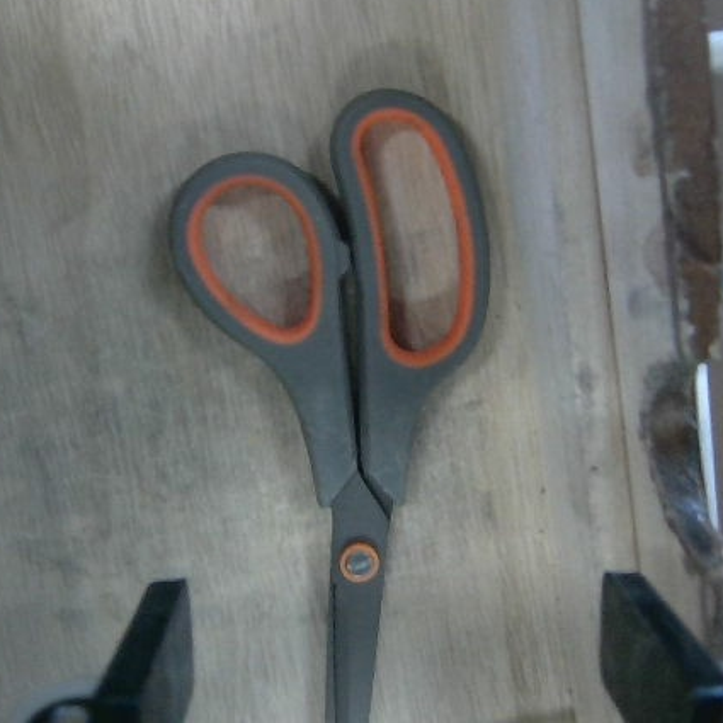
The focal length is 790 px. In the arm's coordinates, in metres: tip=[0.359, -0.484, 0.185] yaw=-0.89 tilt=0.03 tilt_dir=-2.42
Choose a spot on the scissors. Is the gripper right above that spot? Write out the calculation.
Scissors: pixel (354, 347)
Where the gripper would land: (377, 497)
Gap right in the image ≈ -0.006 m
Gap up in the image ≈ 0.042 m
Image right, in the arm's axes = (cos(yaw), sin(yaw)) = (cos(-0.89), sin(-0.89)) = (0.629, -0.777)
Image up, in the arm's axes = (-sin(yaw), cos(yaw)) = (0.777, 0.629)
Move = gap right * image right + gap up * image up = -0.006 * (0.629, -0.777) + 0.042 * (0.777, 0.629) = (0.029, 0.031) m
New position = tip + move = (0.359, -0.484) + (0.029, 0.031) = (0.388, -0.453) m
Length of the move = sqrt(0.029^2 + 0.031^2) = 0.042 m
Lined up (within 0.02 m)? 0.042 >= 0.02, so no
